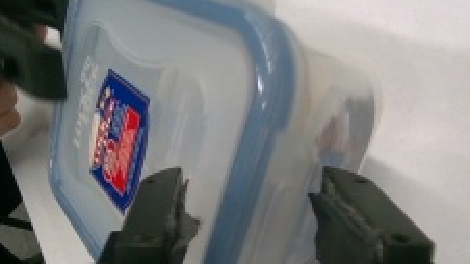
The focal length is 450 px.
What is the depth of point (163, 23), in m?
0.131
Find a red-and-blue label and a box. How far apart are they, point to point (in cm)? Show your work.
Red-and-blue label: pixel (123, 102), depth ~ 15.5 cm
Box: pixel (202, 96), depth ~ 10.8 cm
Gap in the image plane ~ 2.9 cm
Depth gap = 15.5 - 10.8 = 4.7 cm
Distance = sqrt(gap in the image plane**2 + depth gap**2) = sqrt(2.9**2 + 4.7**2) = 5.5 cm
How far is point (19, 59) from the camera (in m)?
0.172
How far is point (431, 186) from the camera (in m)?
0.138
